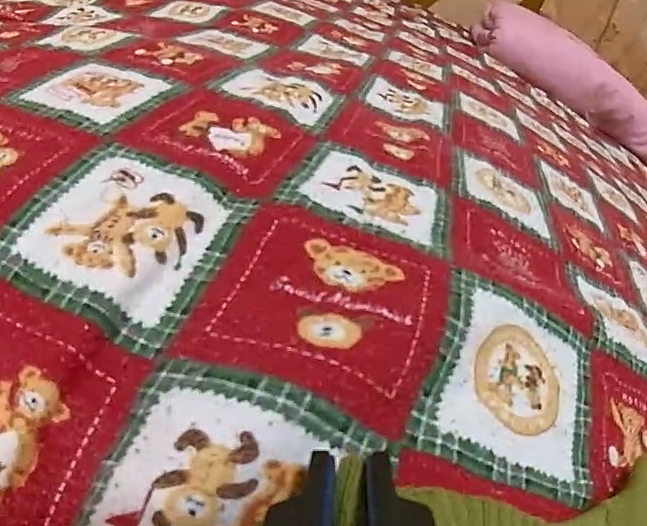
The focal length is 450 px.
the depth at the surface at 296,311? (in inches) Format: JSON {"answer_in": 6}
What is the distance between the camera and the surface at 241,393? (in inches) Format: JSON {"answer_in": 5}
Would you say the surface at 327,108 or the surface at 588,506 is farther from the camera? Format: JSON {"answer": "surface at 327,108"}
